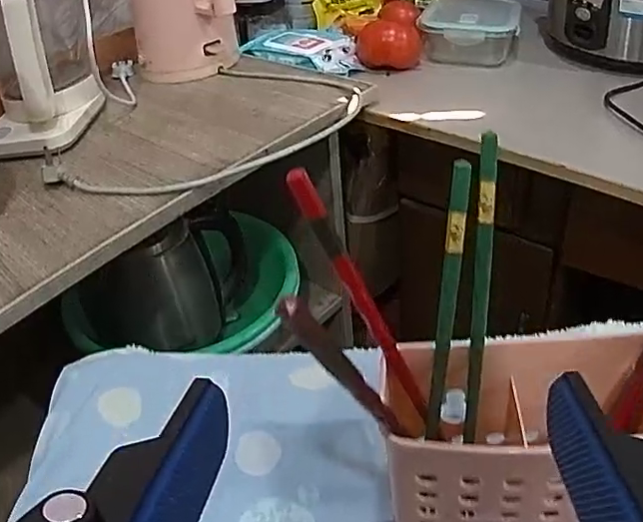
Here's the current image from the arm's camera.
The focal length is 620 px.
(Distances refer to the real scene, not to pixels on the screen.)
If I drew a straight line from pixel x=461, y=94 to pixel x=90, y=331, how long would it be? 606 mm.
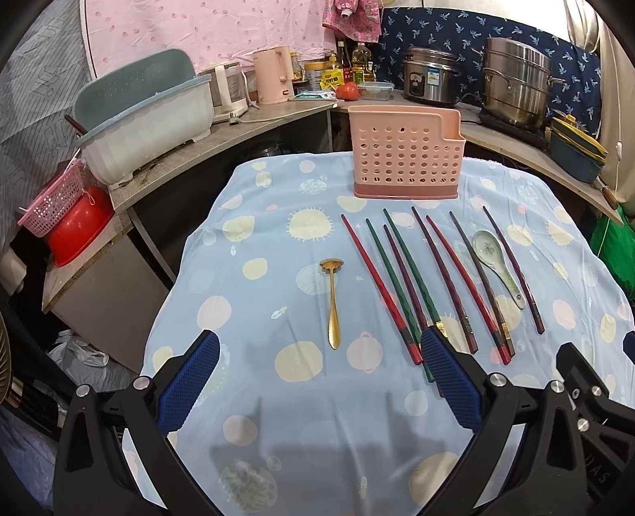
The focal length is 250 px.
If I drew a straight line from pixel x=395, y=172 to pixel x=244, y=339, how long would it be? 317 mm.
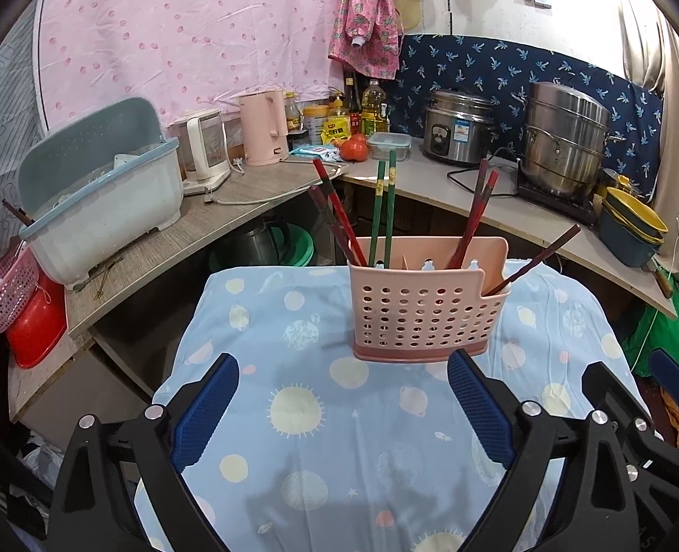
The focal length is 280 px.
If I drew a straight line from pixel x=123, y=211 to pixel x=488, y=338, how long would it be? 661 mm.
